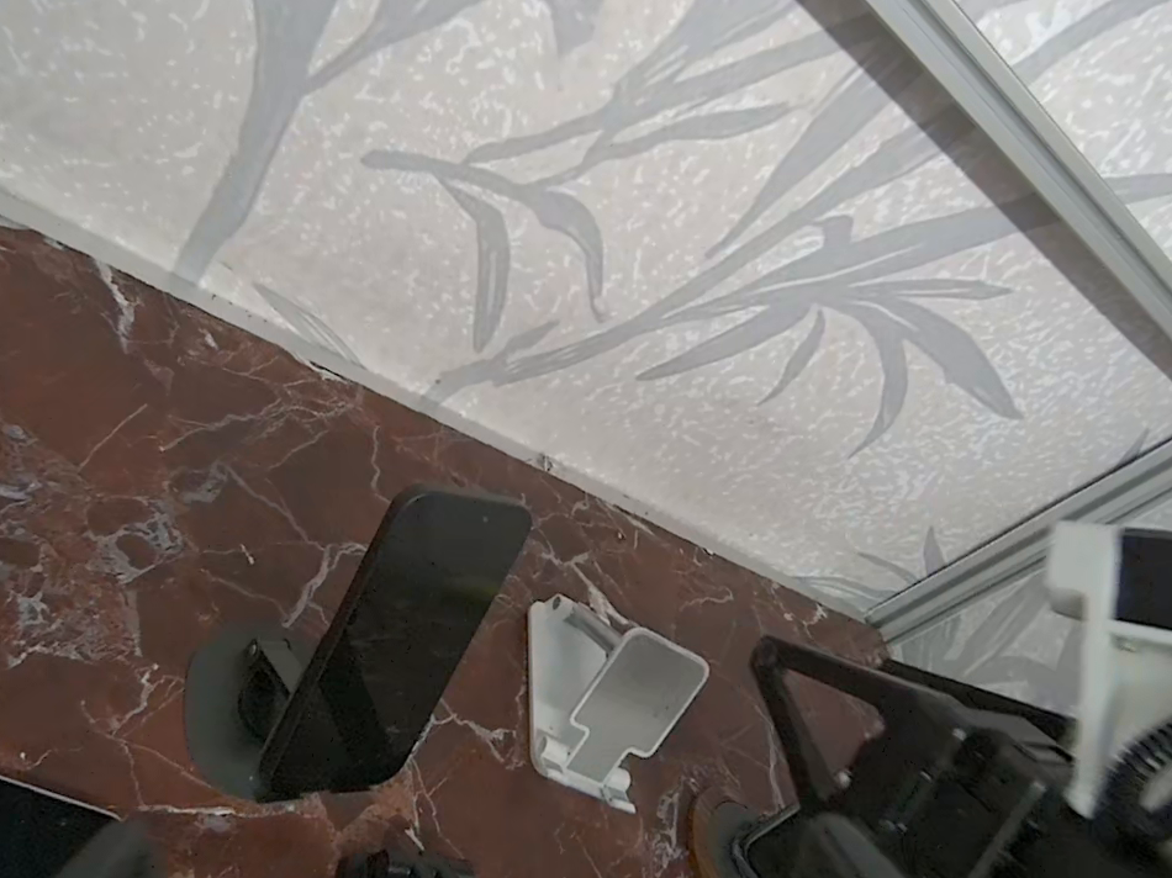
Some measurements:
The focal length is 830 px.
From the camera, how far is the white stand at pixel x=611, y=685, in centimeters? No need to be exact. It's 48 cm away.
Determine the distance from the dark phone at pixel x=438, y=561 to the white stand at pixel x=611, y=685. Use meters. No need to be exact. Roughly 0.19 m.
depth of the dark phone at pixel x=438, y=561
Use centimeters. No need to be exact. 33 cm or so.
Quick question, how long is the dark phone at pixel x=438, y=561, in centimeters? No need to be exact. My estimate is 15 cm.
